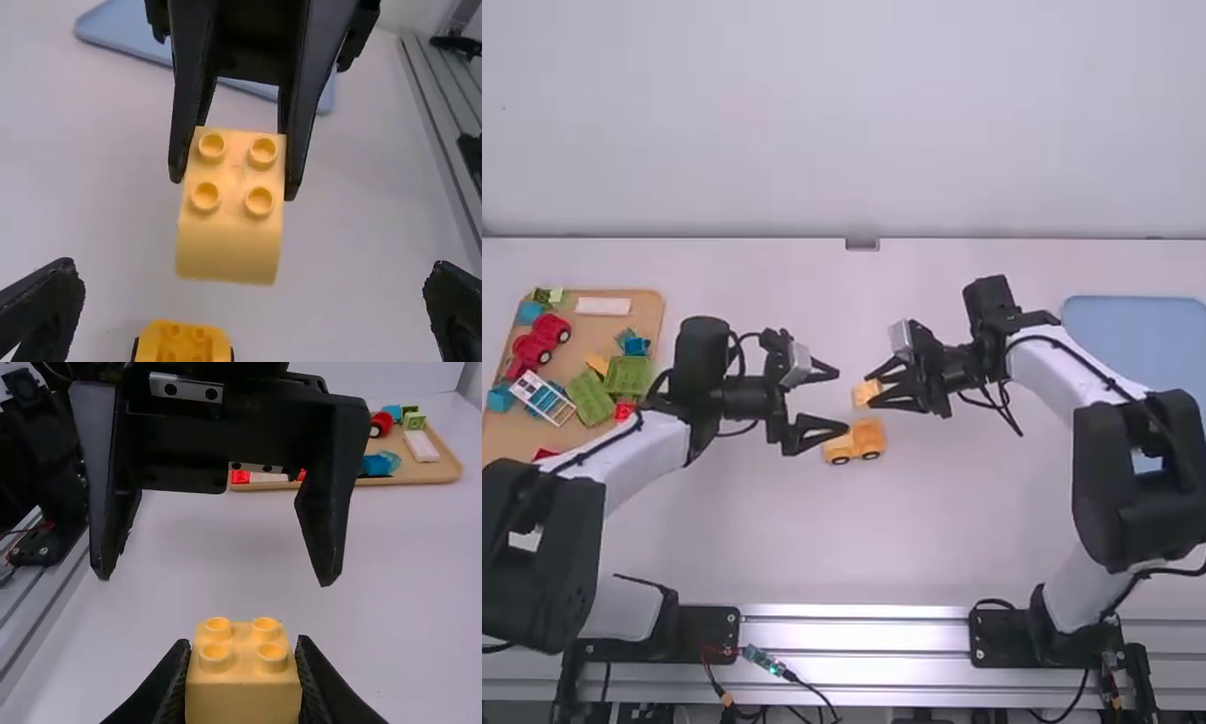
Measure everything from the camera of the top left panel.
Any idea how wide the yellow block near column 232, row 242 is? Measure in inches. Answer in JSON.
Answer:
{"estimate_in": 1.2}
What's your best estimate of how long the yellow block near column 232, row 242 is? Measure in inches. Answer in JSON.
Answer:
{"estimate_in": 1.9}
